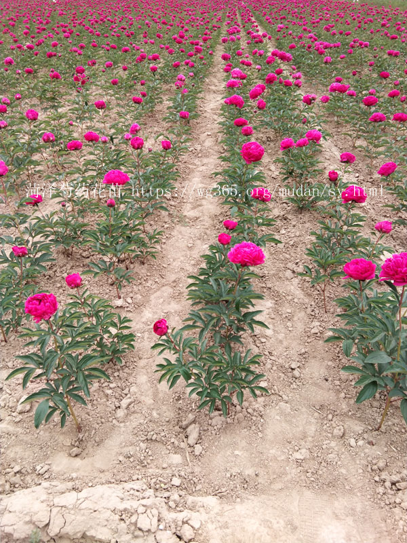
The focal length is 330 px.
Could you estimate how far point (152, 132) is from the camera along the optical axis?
722cm

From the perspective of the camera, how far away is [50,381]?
9.07 ft

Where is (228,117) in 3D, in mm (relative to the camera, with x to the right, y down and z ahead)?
(515, -3109, 6645)

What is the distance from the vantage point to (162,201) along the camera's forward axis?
4.56 m

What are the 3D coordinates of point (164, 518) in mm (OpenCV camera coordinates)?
(-236, 1494, 1990)

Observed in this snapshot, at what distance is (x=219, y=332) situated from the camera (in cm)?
286

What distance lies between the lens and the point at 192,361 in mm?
2441

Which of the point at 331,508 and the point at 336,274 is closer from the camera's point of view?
the point at 331,508

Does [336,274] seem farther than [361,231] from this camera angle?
No

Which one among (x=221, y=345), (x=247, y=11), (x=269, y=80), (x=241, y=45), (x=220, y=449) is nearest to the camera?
(x=220, y=449)

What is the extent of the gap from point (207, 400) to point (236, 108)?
6189 mm

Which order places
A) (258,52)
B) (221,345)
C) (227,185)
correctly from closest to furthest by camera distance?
1. (221,345)
2. (227,185)
3. (258,52)

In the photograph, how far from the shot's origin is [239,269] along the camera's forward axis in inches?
113

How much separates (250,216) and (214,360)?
1927 millimetres

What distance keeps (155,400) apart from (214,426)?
0.55 m

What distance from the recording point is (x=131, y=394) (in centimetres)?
281

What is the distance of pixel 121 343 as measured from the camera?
9.65 feet

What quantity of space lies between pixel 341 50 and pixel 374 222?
10011mm

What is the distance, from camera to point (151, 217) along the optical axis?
4879 mm

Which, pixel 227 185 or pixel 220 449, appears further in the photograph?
pixel 227 185

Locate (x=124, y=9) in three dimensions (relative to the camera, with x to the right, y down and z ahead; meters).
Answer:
(-3.78, -12.55, 15.72)

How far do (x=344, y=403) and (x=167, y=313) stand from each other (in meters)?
1.87

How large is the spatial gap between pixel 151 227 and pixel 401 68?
929cm
